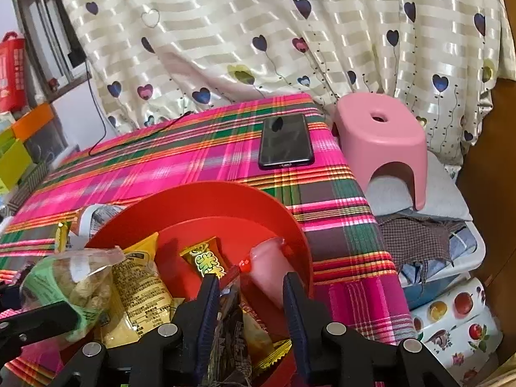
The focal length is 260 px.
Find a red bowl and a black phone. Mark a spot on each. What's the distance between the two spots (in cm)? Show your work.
Red bowl: pixel (191, 213), depth ≈ 27.3 cm
Black phone: pixel (286, 145), depth ≈ 36.0 cm
Difference in the image plane ≈ 15.2 cm
Depth difference = 36.0 − 27.3 = 8.7 cm
Straight-line distance = √(difference in the image plane² + depth difference²) = √(15.2² + 8.7²) = 17.5 cm
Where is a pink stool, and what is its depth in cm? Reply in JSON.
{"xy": [378, 132], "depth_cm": 45.1}
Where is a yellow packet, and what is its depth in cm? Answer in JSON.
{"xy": [140, 301], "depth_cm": 16.4}
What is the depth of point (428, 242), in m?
0.457
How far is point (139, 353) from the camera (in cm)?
6.5
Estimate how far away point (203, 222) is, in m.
0.273
